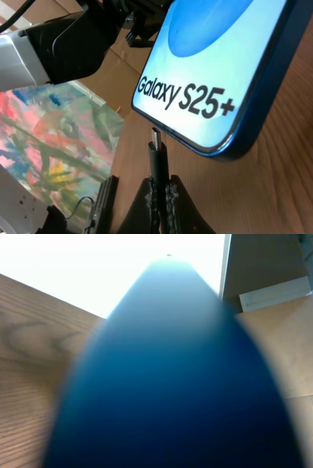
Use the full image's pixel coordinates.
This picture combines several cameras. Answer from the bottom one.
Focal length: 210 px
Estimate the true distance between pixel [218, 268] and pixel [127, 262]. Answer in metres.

Around 0.224 m.

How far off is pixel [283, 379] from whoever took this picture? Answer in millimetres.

I'd estimate 870 mm.

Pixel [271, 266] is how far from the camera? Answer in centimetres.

86.6 cm from the camera.

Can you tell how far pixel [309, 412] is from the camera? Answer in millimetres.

Around 842 mm.

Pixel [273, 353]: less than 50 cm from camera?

no

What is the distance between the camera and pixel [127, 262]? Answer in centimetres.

38.7 cm or so.

